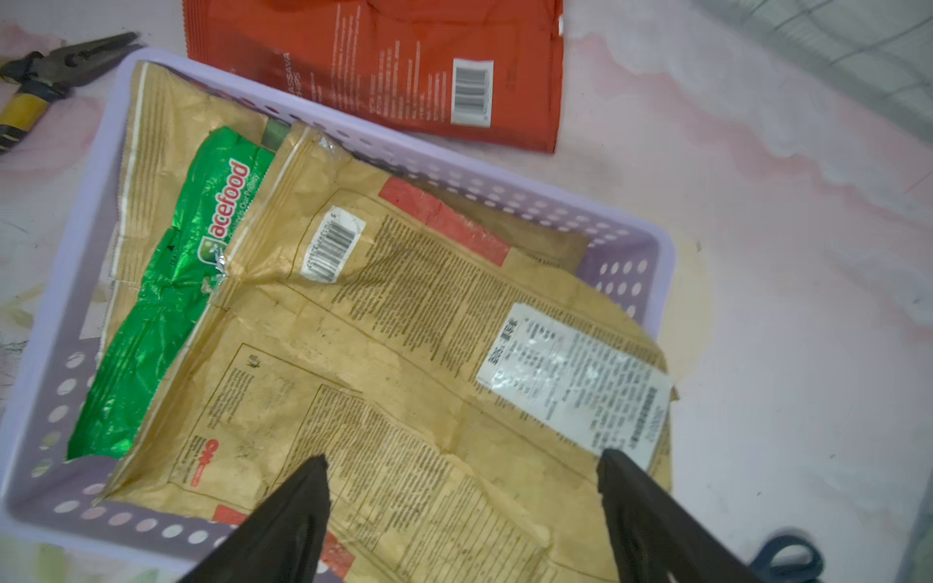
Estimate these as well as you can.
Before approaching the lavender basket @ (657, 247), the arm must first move 12 cm right and 1 cm up.
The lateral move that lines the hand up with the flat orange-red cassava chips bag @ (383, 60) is 6 cm left.
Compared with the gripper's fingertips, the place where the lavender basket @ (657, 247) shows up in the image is higher.
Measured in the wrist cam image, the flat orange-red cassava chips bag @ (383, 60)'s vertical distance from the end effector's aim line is 12 cm up.
